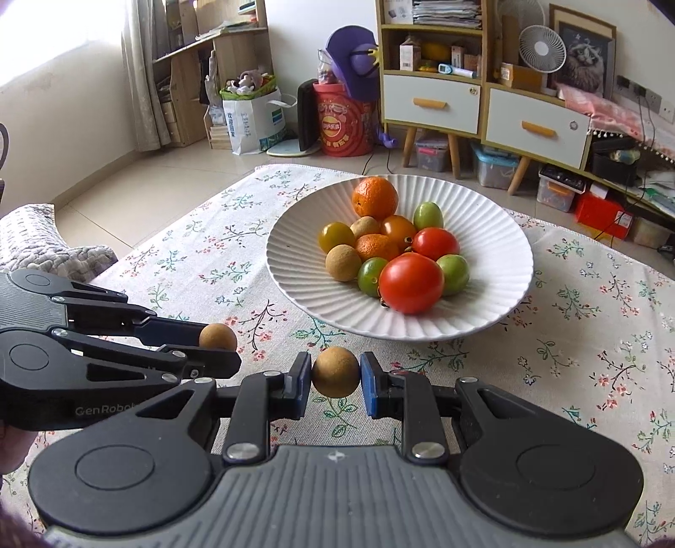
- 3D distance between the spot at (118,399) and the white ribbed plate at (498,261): 25 centimeters
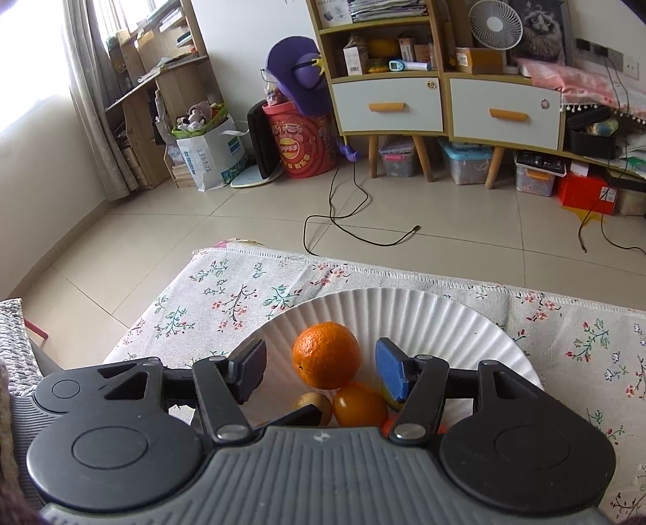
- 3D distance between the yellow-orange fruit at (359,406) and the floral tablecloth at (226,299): 19 centimeters
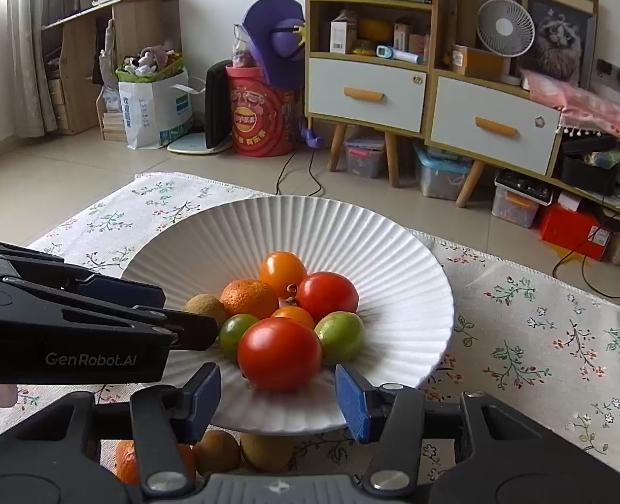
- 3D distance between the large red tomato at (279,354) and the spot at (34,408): 17 centimeters
